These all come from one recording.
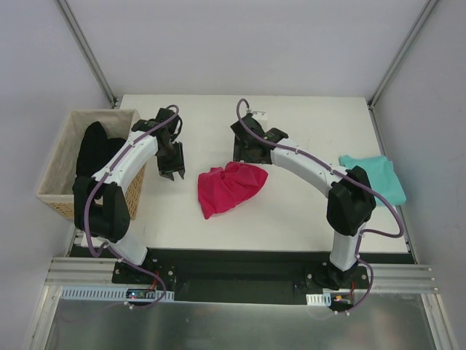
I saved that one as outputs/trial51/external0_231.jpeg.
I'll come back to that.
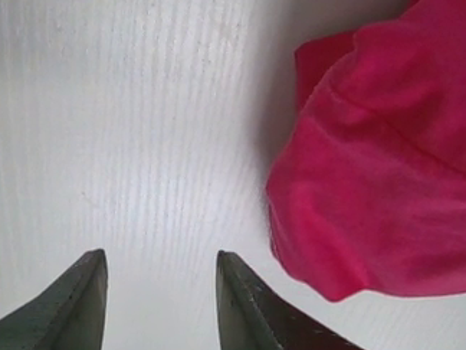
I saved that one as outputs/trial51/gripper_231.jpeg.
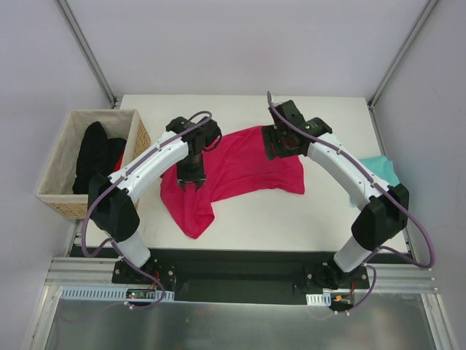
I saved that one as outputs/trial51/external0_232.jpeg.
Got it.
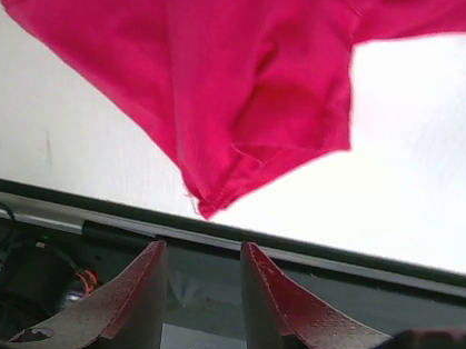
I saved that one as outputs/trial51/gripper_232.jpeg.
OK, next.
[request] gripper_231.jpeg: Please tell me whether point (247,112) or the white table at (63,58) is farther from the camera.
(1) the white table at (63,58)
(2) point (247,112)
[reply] 2
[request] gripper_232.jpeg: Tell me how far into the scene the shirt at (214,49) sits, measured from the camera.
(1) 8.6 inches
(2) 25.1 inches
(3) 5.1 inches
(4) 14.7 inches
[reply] 1
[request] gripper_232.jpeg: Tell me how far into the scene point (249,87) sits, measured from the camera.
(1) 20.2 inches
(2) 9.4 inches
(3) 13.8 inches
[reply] 2
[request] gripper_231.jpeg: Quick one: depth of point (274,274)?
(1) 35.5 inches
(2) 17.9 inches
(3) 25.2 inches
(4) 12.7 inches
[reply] 4
